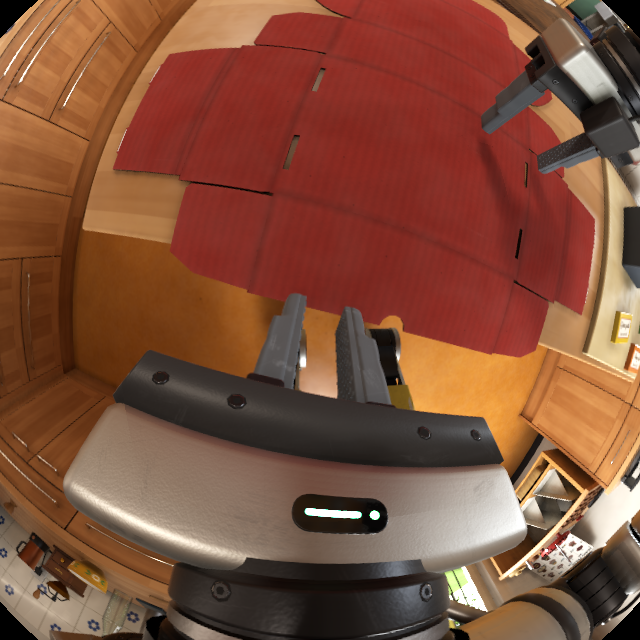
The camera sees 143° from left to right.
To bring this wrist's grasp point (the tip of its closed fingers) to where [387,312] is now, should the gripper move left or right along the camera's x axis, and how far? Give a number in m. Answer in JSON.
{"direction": "right", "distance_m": 0.052}

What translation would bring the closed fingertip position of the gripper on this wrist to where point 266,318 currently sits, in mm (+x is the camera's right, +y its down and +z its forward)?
(-230, -3, 930)

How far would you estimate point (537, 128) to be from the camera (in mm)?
162

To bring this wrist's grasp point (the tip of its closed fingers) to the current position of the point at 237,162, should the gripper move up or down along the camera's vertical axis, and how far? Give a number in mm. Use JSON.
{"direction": "up", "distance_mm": 117}

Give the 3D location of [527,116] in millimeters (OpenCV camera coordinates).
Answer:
(241, -237, 159)

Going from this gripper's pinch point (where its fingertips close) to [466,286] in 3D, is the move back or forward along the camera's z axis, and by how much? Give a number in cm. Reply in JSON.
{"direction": "forward", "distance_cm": 4.3}

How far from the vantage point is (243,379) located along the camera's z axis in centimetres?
6.4

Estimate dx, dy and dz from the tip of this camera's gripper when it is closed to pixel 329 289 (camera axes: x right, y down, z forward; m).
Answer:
(0.006, -0.020, 0.037)

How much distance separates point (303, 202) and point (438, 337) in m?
0.15

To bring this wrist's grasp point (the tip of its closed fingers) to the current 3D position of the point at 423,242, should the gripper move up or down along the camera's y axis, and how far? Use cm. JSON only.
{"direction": "up", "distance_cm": 5.8}

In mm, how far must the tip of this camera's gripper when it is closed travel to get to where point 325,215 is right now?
78

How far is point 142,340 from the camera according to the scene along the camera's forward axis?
106.4 cm

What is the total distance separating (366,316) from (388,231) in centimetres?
6.8

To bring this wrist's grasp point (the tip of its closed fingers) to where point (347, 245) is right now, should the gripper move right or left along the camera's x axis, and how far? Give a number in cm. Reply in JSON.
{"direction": "right", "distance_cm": 1.9}

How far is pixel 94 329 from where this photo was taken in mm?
1031

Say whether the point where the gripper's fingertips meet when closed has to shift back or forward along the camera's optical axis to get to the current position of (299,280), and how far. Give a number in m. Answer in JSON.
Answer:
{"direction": "forward", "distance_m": 0.034}

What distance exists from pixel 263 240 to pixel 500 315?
0.728ft

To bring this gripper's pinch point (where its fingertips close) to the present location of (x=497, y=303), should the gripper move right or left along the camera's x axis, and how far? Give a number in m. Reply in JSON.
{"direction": "right", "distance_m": 0.166}

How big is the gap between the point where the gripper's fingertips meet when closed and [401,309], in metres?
0.08

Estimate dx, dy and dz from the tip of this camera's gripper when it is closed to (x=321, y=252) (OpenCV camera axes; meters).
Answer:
(0.000, -0.046, 0.031)
